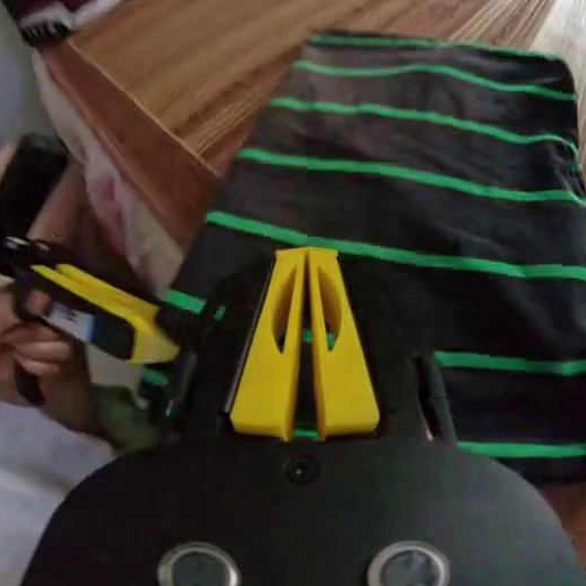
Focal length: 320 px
camera-to-point at x=559, y=102 distance: 0.206 m.
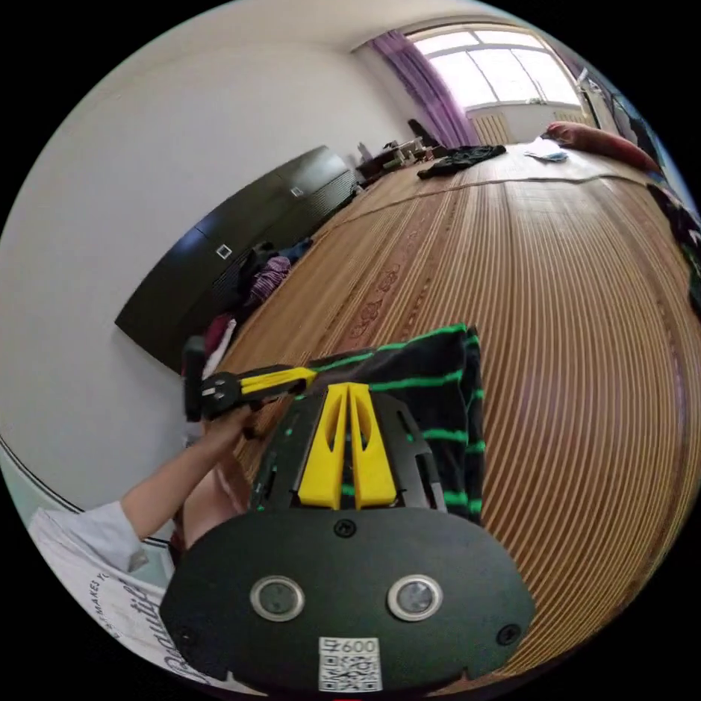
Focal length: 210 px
camera-to-point at x=242, y=293 distance: 1.025 m.
